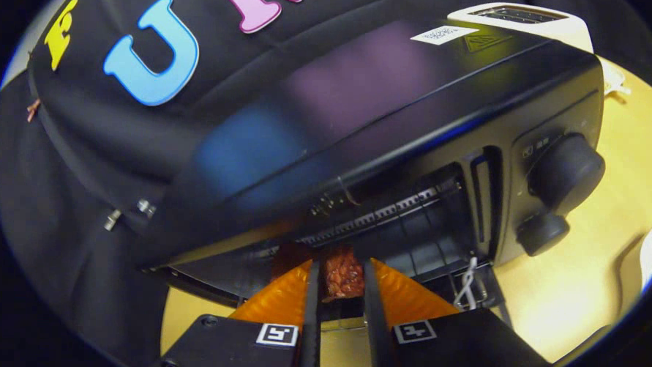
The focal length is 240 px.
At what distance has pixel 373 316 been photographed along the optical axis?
0.081 m

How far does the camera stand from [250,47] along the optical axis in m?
0.482

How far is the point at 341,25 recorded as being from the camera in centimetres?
44.5

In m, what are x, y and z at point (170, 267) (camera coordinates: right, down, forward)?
(-0.139, 0.089, 0.168)

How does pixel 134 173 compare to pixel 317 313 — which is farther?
pixel 134 173

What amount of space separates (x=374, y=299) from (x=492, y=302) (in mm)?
125

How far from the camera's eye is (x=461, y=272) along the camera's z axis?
6.36 inches

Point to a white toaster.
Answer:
(543, 20)

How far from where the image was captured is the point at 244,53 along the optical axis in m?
0.490

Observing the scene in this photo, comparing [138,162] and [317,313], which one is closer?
[317,313]

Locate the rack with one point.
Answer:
(396, 218)

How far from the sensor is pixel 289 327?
0.071 meters

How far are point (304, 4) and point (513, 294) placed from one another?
0.674 meters

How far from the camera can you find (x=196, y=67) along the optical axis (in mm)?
503

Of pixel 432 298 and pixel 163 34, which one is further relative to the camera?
pixel 163 34

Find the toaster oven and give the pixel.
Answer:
(375,112)

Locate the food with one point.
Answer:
[342,274]

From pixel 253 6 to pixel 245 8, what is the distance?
21 mm

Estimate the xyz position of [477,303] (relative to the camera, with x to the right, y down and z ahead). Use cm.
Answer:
(11.7, 11.3, 13.9)

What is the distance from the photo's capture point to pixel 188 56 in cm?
47.8

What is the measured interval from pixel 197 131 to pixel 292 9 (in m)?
0.480
